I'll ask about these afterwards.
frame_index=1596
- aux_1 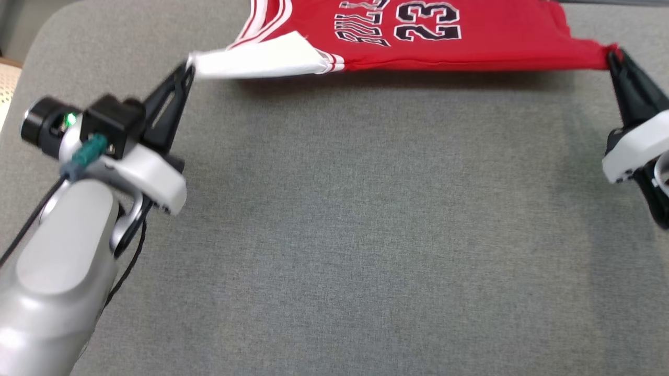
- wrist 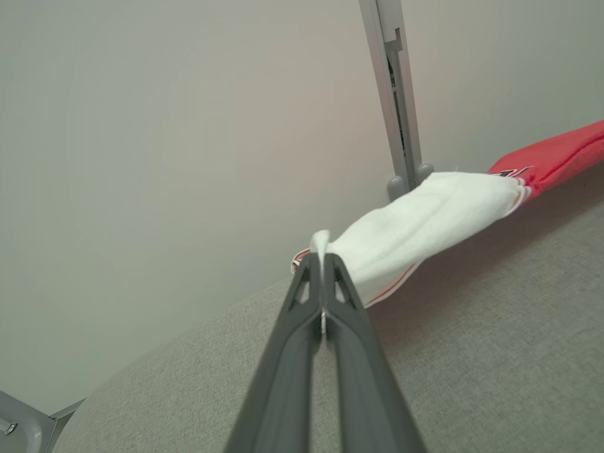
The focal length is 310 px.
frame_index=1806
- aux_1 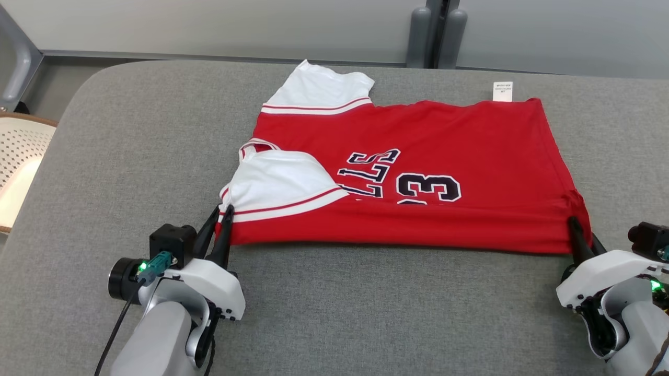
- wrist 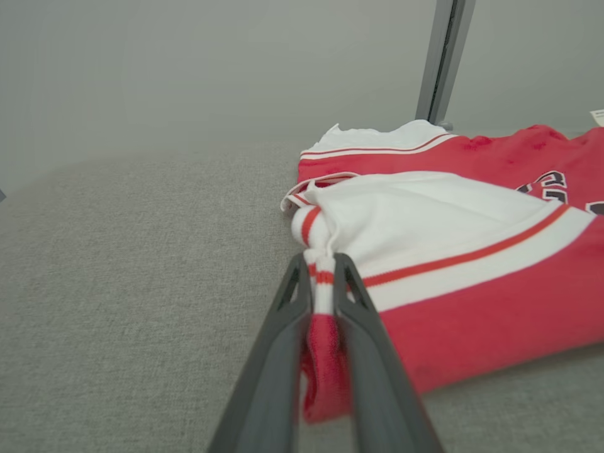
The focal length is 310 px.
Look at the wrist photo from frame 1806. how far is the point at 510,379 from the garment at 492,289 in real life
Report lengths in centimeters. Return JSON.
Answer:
{"estimate_cm": 4.1}
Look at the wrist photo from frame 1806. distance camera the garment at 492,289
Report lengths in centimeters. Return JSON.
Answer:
{"estimate_cm": 14.0}
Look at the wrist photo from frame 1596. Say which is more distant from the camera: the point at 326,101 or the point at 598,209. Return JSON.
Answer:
{"estimate": "point at 326,101"}
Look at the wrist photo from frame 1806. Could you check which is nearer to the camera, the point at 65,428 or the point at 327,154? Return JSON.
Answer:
{"estimate": "point at 65,428"}
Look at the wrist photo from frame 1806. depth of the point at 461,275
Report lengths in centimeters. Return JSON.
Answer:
{"estimate_cm": 14.5}
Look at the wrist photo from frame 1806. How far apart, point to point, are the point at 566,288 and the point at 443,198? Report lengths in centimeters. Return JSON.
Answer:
{"estimate_cm": 7.7}
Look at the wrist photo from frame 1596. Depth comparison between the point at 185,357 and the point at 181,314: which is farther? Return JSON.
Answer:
{"estimate": "point at 181,314"}
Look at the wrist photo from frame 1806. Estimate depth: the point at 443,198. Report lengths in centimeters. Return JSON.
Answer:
{"estimate_cm": 17.6}
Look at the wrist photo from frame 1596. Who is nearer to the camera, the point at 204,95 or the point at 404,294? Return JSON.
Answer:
{"estimate": "point at 404,294"}
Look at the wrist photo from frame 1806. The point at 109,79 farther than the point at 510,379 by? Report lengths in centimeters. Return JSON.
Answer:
{"estimate_cm": 45.6}
